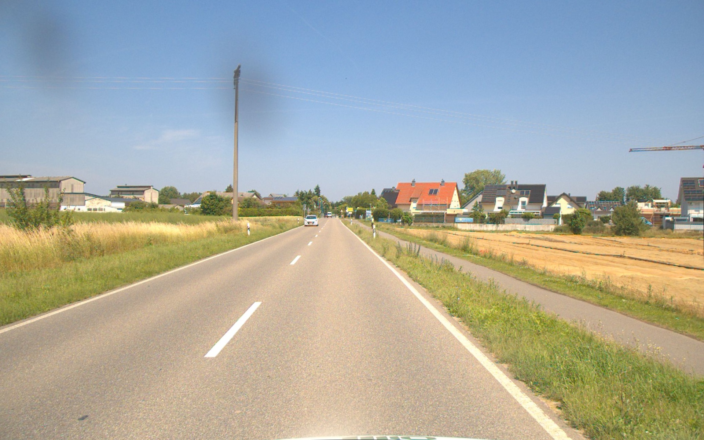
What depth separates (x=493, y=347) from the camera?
279 inches

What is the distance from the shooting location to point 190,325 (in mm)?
8213

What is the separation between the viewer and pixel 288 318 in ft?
28.9

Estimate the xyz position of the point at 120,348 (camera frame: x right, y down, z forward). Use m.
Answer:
(-2.70, 1.43, 6.74)

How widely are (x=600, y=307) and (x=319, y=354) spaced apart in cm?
986

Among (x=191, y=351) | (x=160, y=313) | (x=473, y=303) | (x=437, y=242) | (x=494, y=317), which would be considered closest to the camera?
(x=191, y=351)

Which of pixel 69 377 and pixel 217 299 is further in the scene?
pixel 217 299

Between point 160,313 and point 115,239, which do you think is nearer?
point 160,313

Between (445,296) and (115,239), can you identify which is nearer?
(445,296)

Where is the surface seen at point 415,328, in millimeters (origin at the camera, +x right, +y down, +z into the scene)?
(819, 1503, 8309)

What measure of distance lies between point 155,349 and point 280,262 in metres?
12.0

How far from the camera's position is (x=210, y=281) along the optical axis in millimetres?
13734

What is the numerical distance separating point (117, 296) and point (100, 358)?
5.20 metres

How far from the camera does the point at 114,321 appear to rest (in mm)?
8394

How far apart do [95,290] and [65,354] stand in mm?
5423

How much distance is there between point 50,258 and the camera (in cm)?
1710

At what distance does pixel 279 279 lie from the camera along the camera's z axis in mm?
13957

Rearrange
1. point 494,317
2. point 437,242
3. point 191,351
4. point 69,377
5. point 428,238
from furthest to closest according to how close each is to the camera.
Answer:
1. point 428,238
2. point 437,242
3. point 494,317
4. point 191,351
5. point 69,377

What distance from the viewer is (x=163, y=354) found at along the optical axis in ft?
21.3

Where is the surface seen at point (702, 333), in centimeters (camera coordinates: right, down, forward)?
(631, 204, 1083)

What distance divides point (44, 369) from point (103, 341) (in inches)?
49.9

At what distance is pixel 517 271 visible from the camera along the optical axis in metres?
22.9

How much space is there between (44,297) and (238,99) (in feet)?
117
